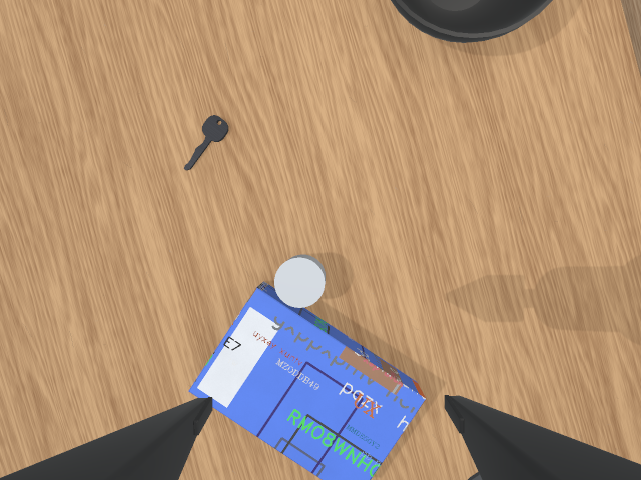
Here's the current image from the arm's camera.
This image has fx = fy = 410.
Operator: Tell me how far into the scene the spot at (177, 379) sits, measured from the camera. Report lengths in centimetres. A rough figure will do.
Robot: Approximately 35cm.
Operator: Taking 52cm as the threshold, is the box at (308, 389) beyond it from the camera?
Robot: no
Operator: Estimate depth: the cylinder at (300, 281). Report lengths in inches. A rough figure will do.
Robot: I'd say 12in.
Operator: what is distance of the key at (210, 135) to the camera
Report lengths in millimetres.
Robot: Around 337mm.
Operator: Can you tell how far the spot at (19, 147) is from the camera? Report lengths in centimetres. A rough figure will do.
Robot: Somewhere near 35cm.
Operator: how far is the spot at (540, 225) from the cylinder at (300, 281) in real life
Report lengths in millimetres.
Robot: About 200mm apart.
